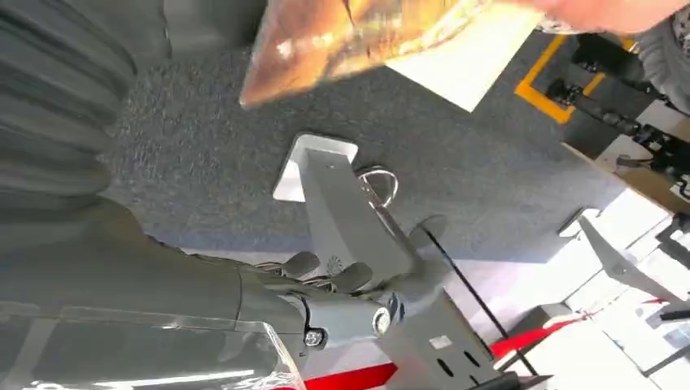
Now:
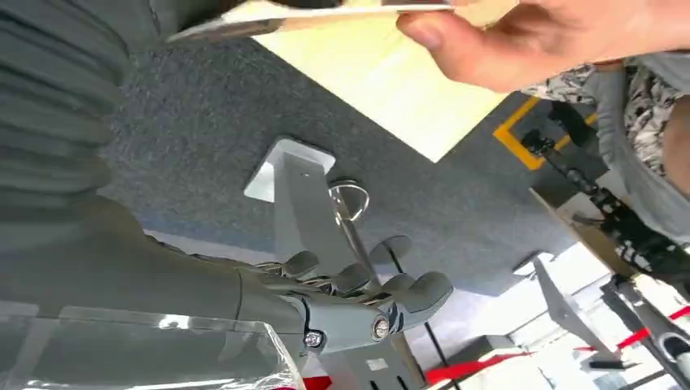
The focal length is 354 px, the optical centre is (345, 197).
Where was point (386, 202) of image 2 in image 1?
[416, 183]
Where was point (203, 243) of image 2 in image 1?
[242, 254]
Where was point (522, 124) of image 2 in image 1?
[544, 76]
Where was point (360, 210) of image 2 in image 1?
[390, 194]
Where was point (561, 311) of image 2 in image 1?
[617, 267]
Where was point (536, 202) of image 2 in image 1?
[572, 156]
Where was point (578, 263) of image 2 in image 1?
[629, 212]
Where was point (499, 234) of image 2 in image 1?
[537, 197]
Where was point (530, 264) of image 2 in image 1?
[576, 223]
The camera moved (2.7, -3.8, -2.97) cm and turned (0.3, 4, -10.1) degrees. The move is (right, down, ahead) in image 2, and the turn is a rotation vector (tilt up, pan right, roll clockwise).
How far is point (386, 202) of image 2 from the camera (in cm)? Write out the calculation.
In image 1: (416, 183)
Lens distortion: small
Without the rotation = (416, 183) rotated by (-0.3, -4, 10.1) degrees = (392, 195)
Shift in y = 195 - 202 = -7 px, too small to triangulate
Depth by eye ~ 188.0 cm
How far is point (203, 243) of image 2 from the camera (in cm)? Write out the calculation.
In image 1: (242, 254)
Lens distortion: small
Without the rotation = (242, 254) rotated by (-0.3, -4, 10.1) degrees = (206, 236)
Shift in y = 236 - 243 = -7 px, too small to triangulate
Depth by eye ~ 163.7 cm
